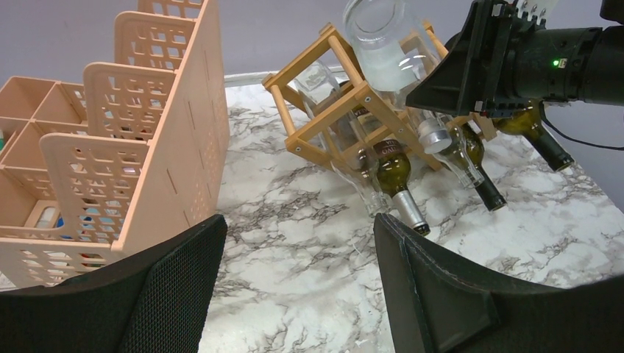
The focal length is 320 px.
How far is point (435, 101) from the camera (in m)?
0.33
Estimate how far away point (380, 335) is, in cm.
44.3
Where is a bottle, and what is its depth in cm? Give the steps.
Location: (494, 202)
Opposite edges: (462, 125), (496, 209)
Size in pixels = √((496 - 462)² + (209 - 125)²) = 91 px
Real size ≈ 13.8 cm
Depth = focal length × real size / size in pixels = 320 × 13.8 / 91 = 48.5 cm
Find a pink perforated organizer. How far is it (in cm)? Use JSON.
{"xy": [124, 180], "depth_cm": 27.8}
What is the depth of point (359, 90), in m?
0.36
